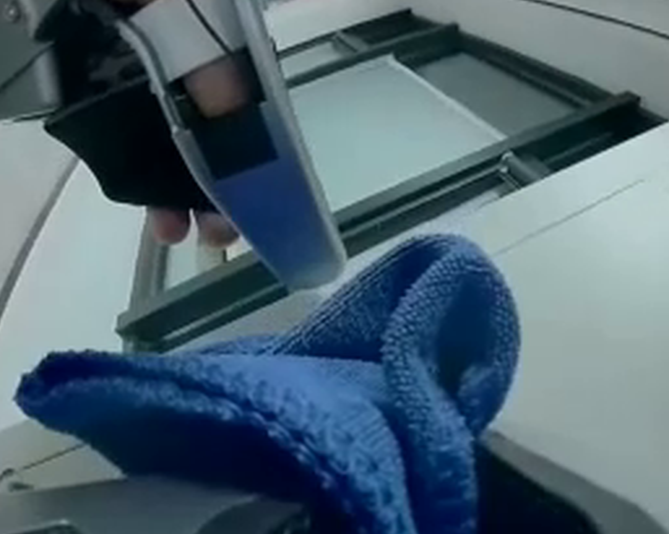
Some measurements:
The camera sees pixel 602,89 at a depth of 140.2 centimetres.
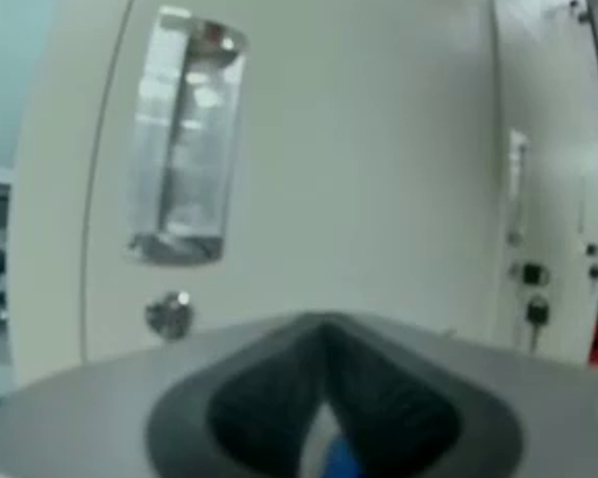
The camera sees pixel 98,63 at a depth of 9.8 centimetres.
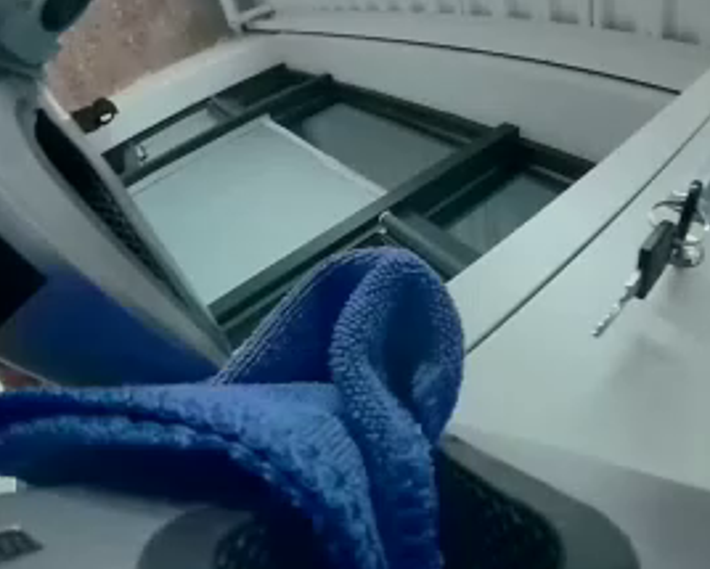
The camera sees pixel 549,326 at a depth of 14.6 centimetres.
